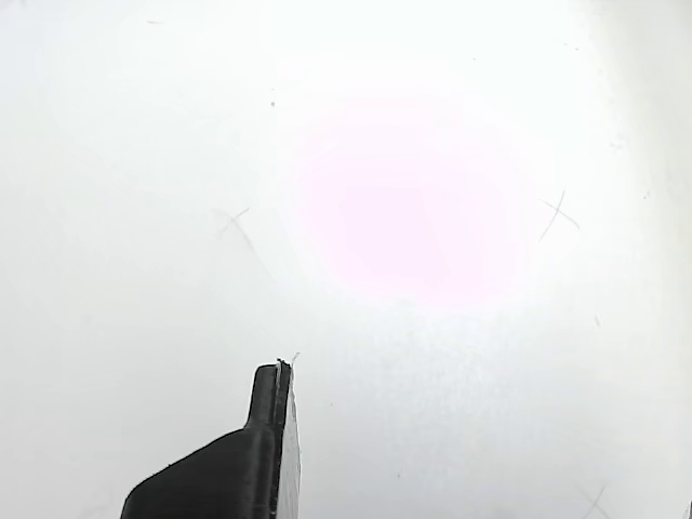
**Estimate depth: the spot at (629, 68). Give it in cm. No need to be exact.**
28

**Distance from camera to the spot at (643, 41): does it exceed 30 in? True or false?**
False

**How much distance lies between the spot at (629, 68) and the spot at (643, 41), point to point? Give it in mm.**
20

